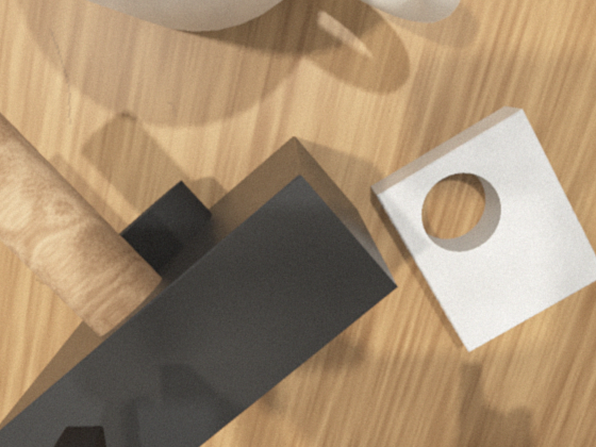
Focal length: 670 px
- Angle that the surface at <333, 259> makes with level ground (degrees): 0
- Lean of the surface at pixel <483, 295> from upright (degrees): 90
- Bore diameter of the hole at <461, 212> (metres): 0.027
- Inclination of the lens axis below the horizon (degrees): 77
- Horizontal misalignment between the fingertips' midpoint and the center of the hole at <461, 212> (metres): 0.049
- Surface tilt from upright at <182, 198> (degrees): 19
